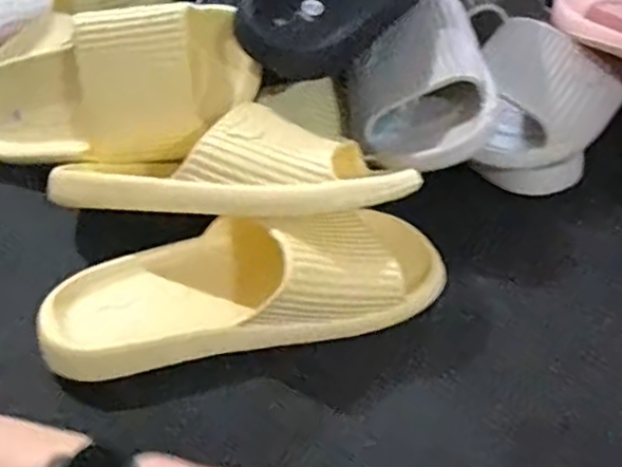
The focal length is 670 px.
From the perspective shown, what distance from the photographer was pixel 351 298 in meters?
0.414

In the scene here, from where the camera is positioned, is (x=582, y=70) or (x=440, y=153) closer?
(x=440, y=153)

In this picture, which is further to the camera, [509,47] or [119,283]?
[509,47]

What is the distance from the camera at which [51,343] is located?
0.398 meters

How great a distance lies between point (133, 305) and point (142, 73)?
0.170 m

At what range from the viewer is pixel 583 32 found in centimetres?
52.3

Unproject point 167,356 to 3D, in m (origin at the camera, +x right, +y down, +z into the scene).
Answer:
(-0.086, 0.073, 0.399)

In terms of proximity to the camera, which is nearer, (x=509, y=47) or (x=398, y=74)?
(x=398, y=74)

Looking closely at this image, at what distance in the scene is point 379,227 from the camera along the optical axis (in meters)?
0.446

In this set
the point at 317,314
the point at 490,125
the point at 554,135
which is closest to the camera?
the point at 317,314

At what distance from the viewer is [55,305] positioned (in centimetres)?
41.4

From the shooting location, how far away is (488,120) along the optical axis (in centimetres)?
45.6

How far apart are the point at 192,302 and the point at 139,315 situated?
0.033m

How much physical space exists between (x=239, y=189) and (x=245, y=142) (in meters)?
0.036

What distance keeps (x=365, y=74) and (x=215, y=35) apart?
0.113 metres

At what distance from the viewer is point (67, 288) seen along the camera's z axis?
16.75 inches

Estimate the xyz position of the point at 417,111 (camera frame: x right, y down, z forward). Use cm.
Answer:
(8.1, -9.2, 50.4)

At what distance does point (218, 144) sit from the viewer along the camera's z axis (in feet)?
1.369

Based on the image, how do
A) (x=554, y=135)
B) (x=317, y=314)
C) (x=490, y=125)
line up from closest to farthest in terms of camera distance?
(x=317, y=314) → (x=490, y=125) → (x=554, y=135)

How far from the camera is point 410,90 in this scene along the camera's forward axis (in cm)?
48.3

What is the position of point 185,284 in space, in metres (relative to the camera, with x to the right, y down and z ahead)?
(-0.085, 0.035, 0.450)

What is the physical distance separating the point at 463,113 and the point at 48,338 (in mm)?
322

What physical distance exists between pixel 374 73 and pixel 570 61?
0.161m
